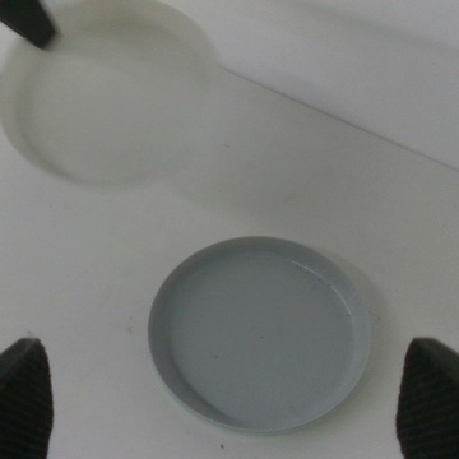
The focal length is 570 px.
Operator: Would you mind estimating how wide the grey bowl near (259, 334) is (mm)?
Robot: 180 mm
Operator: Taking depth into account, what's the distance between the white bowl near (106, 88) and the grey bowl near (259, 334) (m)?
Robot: 0.246 m
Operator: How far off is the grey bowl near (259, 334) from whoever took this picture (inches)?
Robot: 19.2 in
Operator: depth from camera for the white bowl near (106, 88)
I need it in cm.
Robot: 49.0 cm
